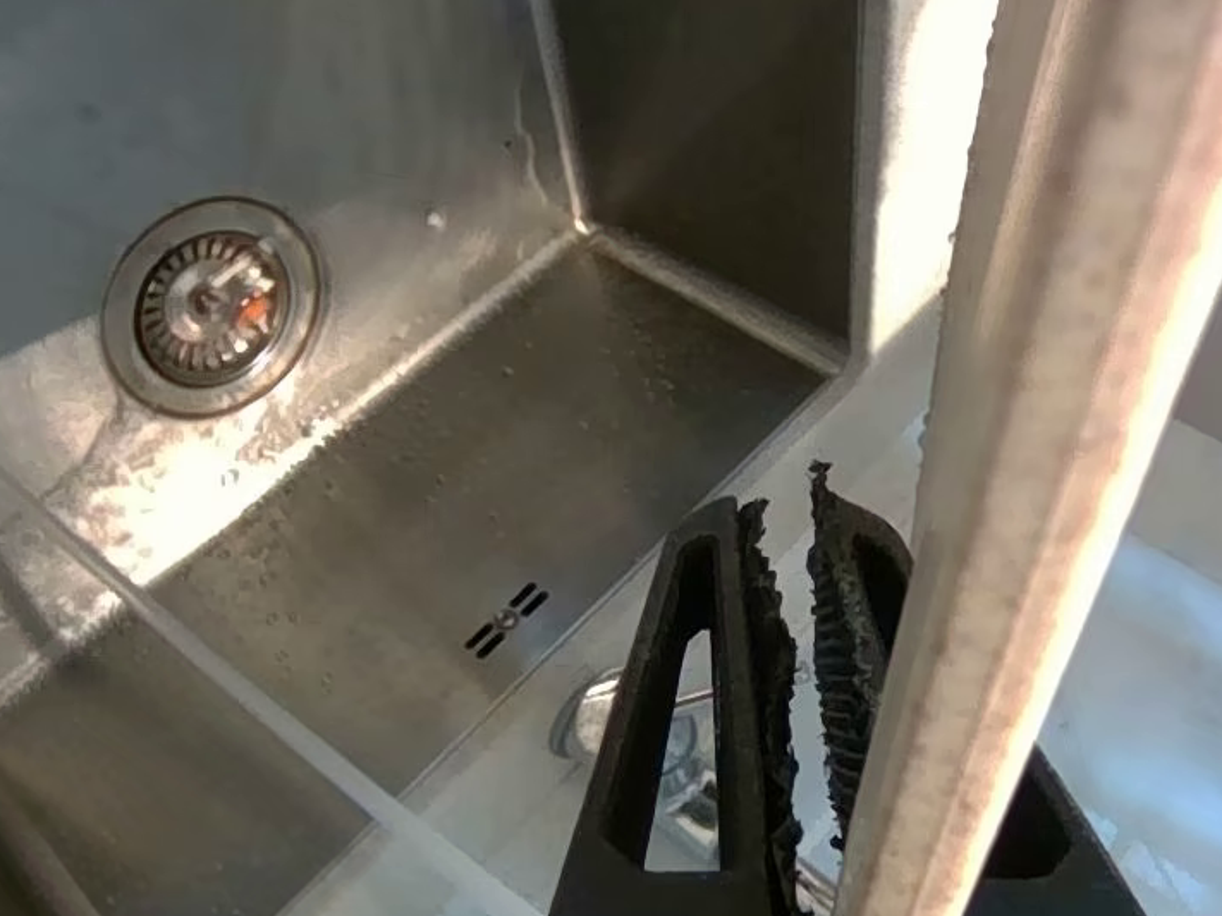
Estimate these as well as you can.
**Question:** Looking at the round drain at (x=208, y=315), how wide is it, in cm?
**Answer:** Approximately 11.5 centimeters

